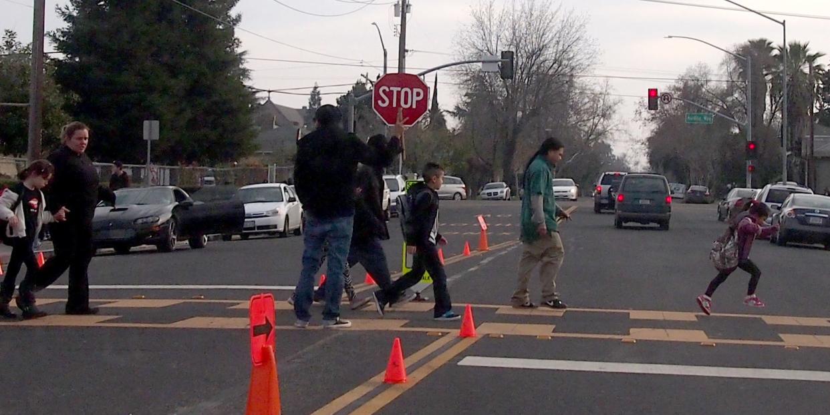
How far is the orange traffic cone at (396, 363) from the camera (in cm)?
734.0
